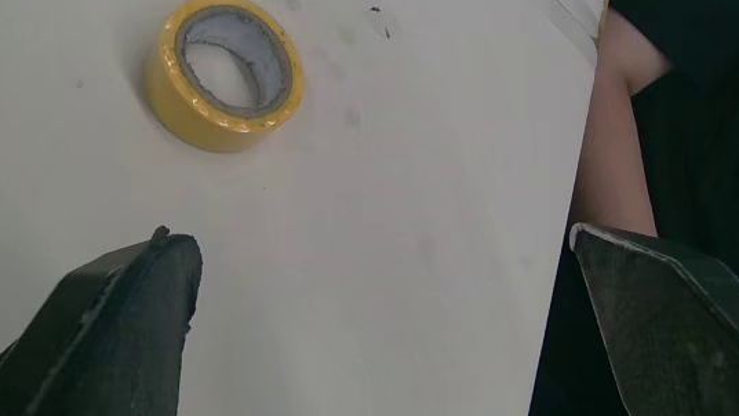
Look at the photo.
**Question:** Find the true width of the yellow tape roll. Measure in cm.
**Answer:** A gripper closing on the yellow tape roll needs an opening of about 4.2 cm.

**Question:** Guess how far the yellow tape roll is from the lens. Measure in cm.
**Answer:** The depth of the yellow tape roll is 16.2 cm.

